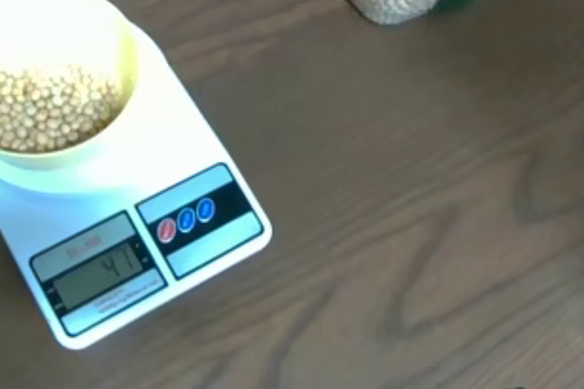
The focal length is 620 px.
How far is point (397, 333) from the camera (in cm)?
39.3
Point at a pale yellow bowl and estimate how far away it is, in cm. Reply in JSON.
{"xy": [36, 25], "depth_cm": 38.4}
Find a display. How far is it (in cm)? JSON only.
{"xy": [112, 267], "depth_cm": 37.3}
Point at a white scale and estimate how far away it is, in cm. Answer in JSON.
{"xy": [129, 225], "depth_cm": 38.1}
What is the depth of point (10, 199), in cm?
37.8
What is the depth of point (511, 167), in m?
0.450
